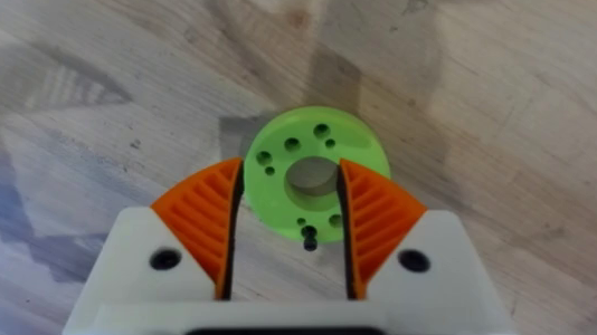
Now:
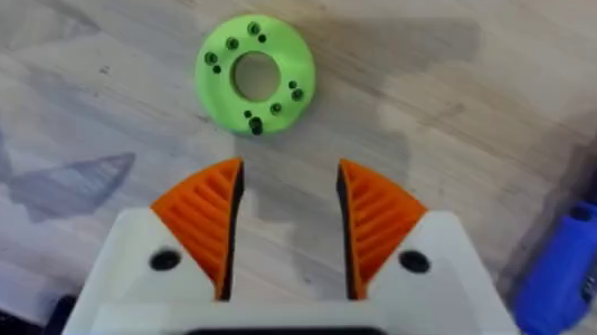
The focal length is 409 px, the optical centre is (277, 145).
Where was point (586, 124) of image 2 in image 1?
out of view
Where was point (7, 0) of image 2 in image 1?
[21, 55]
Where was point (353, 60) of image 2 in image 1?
[438, 167]
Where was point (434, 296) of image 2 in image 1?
on the gripper
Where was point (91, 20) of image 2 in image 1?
[120, 88]
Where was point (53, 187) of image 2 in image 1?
[76, 252]
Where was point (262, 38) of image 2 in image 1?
[330, 142]
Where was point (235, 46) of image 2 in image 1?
[295, 147]
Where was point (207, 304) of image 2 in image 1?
on the gripper
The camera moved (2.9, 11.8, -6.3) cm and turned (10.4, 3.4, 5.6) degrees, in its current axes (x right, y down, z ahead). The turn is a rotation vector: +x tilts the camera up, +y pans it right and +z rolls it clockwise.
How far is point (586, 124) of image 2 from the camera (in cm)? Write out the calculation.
Match in image 1: out of view, so can't triangulate
Estimated depth ≈ 32.9 cm
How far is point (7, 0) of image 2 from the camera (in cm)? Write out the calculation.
Match in image 1: (21, 55)
Lens distortion: small
Corrected for the turn = (21, 55) rotated by (-10.4, -3.4, -5.6) degrees = (-13, 155)
Shift in y = 155 − 0 = 155 px
Pixels from centre = 155 − 145 = 10 px
Depth = (focal length × move down − pixels from centre × move ahead) ÷ shift = (409 × 11.8 − 10 × (-6.3)) ÷ 155 = (4826.2 − (-63)) ÷ 155 = 4889.2 ÷ 155 = 31.5 cm
